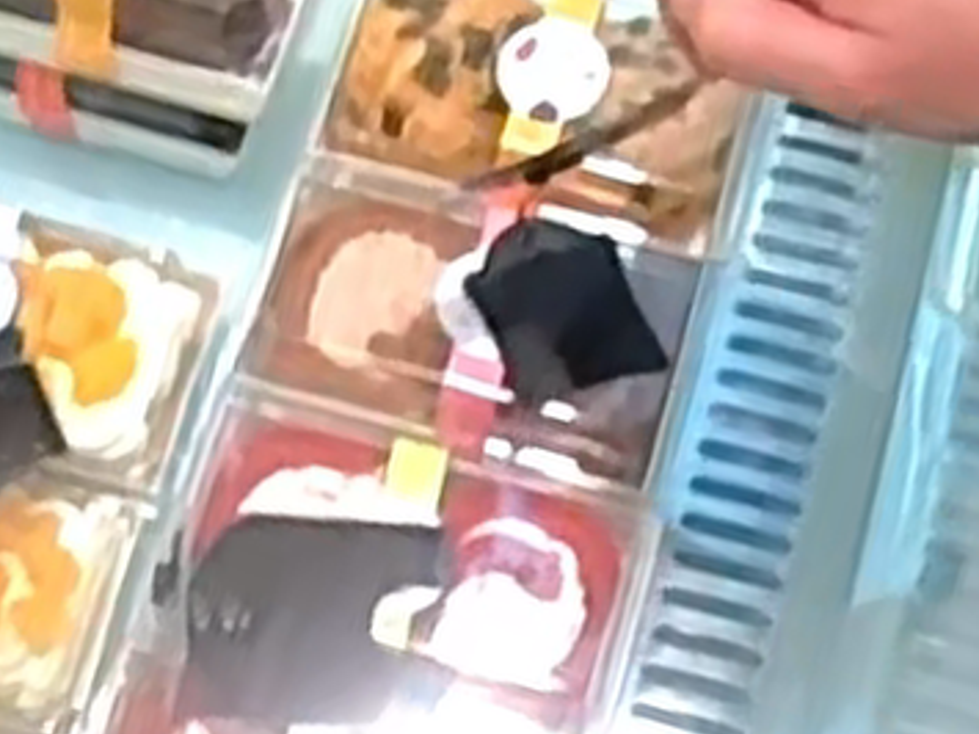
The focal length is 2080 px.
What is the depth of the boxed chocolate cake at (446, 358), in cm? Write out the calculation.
Endpoints: (272, 264), (674, 372)
Actual size: about 14.3 cm
Apparent size = sqrt((674 - 272)^2 + (372 - 264)^2) = 416 px
Depth = focal length * actual size / apparent size = 2080 * 14.3 / 416 = 71.5 cm
